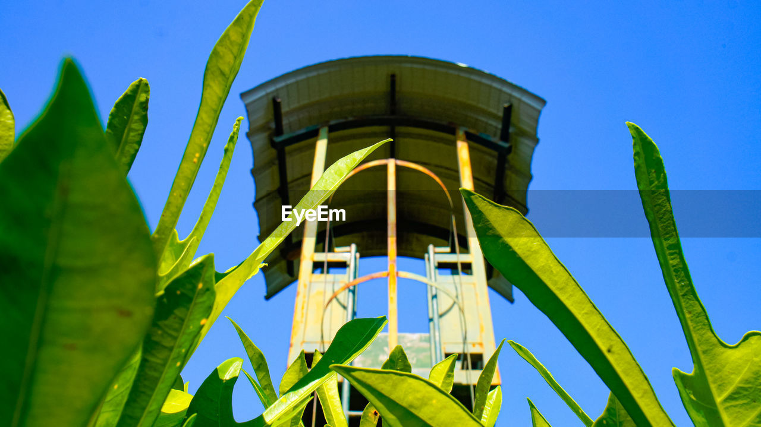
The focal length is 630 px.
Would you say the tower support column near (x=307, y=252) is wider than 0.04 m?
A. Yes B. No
A.
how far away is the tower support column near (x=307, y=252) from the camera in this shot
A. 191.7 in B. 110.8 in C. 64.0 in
A.
